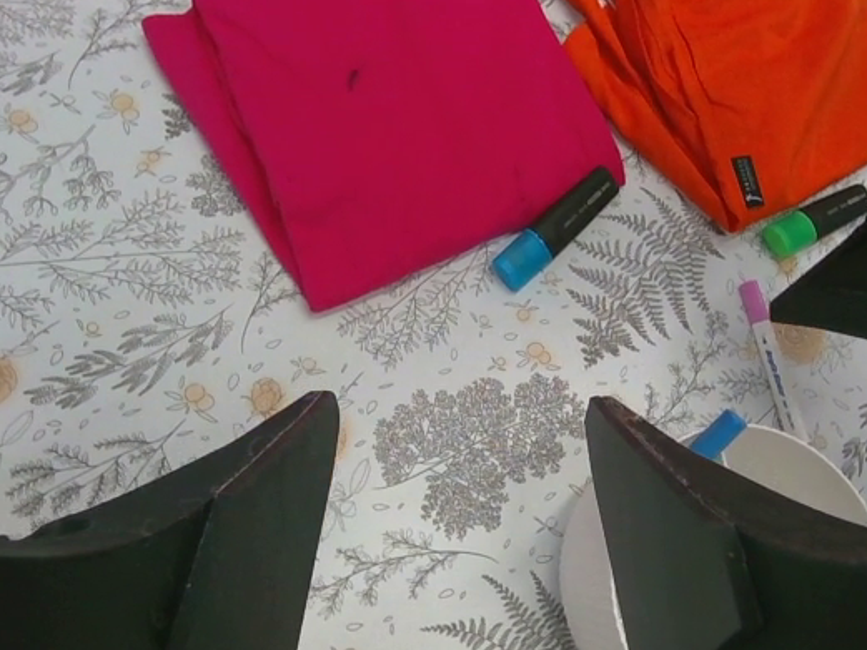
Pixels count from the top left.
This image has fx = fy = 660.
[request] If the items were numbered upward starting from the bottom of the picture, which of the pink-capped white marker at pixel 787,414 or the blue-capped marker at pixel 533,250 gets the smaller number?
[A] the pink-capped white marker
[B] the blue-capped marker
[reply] A
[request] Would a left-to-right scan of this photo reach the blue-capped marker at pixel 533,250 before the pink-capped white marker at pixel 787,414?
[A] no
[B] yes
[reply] B
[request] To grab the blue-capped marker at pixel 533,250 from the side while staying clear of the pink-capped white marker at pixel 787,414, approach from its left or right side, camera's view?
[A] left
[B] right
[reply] A
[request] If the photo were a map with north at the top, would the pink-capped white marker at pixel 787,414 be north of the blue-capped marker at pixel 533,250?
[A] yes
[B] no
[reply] B
